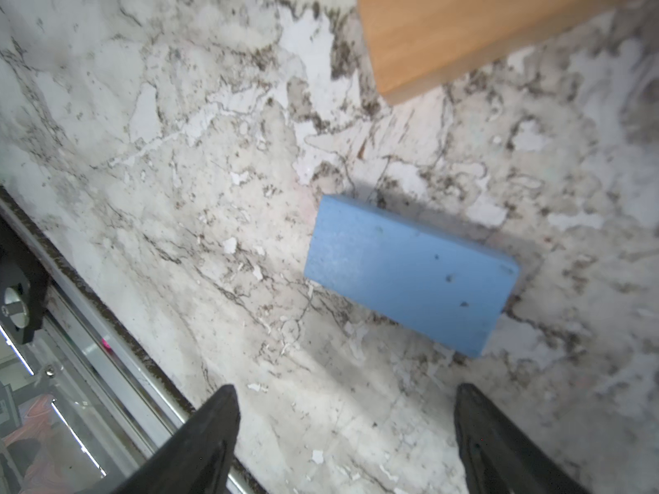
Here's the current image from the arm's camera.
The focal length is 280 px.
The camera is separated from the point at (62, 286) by twenty centimetres.
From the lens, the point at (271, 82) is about eleven centimetres away.
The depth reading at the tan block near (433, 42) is seven centimetres.
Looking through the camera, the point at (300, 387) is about thirteen centimetres away.
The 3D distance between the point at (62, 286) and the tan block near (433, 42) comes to twenty-six centimetres.
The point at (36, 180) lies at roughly twenty centimetres from the camera.
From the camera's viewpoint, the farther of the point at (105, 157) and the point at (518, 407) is the point at (105, 157).
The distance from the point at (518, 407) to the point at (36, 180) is thirty centimetres.
